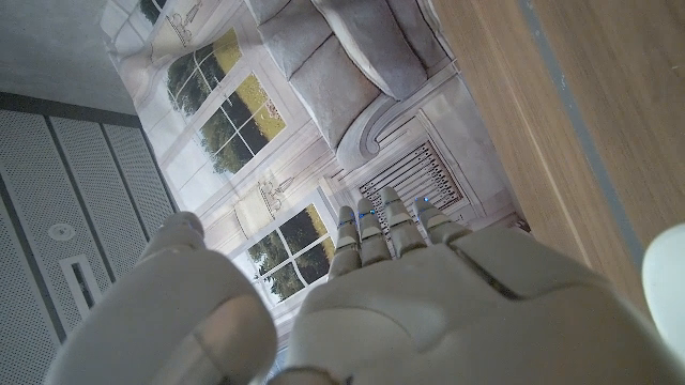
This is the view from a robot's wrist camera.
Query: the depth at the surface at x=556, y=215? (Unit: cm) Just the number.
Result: 35.7
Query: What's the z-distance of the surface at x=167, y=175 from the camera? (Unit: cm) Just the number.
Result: 75.2
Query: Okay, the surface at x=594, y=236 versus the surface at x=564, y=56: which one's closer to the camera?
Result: surface at x=564, y=56
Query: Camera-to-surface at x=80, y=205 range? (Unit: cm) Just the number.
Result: 111.7
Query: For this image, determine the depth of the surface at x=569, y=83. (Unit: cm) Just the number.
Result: 22.6
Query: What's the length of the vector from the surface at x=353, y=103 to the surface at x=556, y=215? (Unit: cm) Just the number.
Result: 42.3
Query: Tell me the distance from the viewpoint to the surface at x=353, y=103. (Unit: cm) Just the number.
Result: 56.1
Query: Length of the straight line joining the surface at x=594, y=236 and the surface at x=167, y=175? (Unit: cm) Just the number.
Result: 97.5
